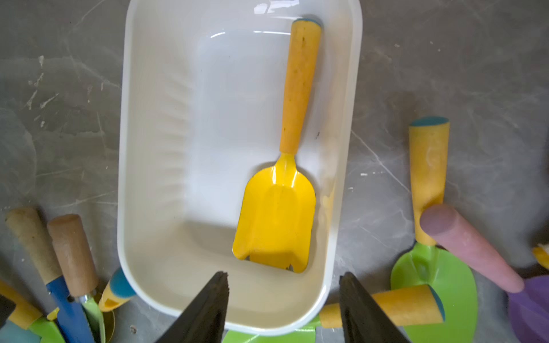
What's the actual width across the yellow handle at pixel 306,29 (meters)? -> That'd be about 0.022 meters.
